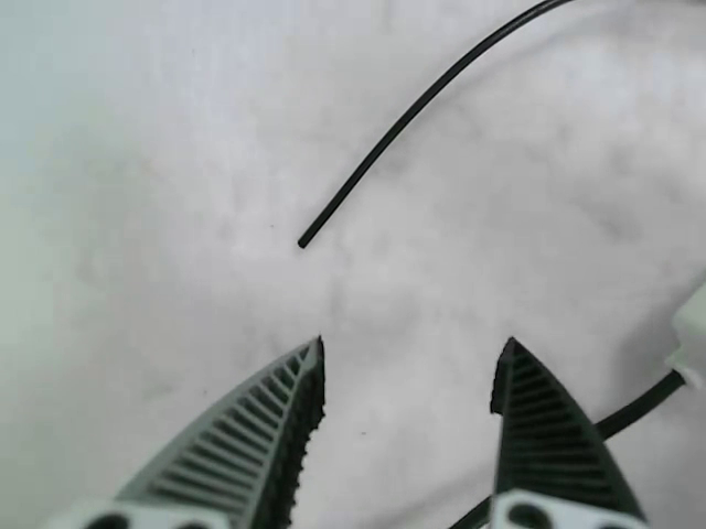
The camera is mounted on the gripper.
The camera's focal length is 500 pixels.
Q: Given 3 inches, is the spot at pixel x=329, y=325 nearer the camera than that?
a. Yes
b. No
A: b
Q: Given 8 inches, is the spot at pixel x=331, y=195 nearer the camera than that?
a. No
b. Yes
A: b
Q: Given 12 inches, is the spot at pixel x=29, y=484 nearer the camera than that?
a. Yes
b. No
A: a
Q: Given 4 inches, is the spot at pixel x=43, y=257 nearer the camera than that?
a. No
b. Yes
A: a
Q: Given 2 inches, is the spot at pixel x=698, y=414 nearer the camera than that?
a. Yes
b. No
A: b
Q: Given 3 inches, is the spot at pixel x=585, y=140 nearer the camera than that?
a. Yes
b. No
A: b
